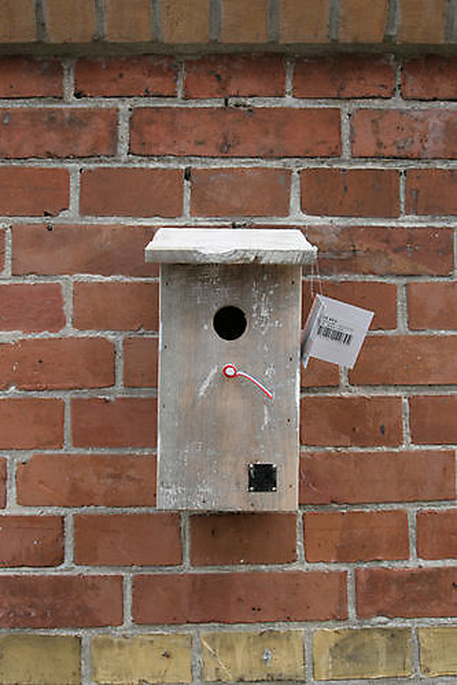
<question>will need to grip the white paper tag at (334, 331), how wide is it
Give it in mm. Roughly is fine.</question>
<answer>about 69 mm</answer>
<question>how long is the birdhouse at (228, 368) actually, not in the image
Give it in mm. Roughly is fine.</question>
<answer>about 269 mm</answer>
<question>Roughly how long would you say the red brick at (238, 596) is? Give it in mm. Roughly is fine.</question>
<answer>about 232 mm</answer>
